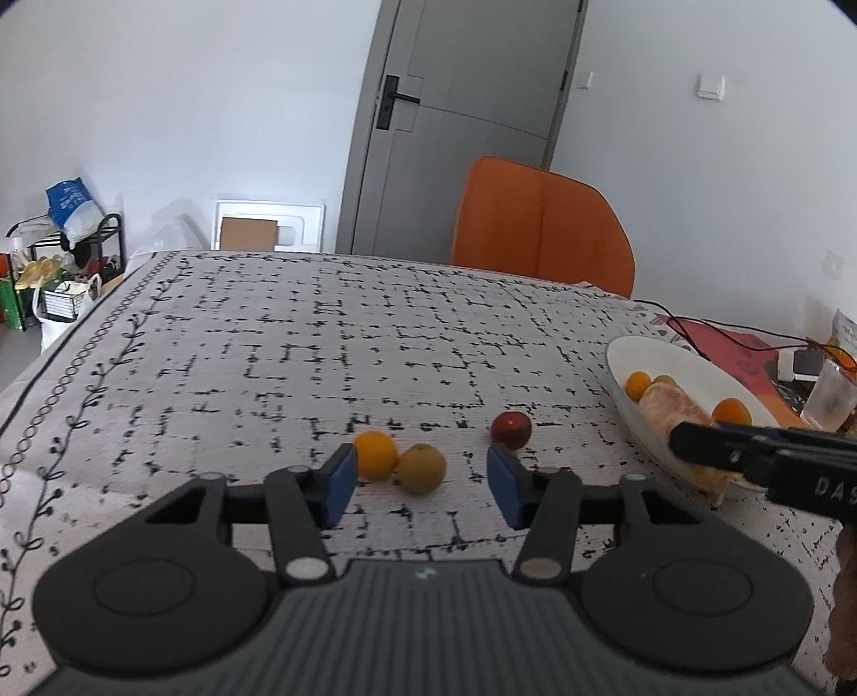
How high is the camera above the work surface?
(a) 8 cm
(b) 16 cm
b
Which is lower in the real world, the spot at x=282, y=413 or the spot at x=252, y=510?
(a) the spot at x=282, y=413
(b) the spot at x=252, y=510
a
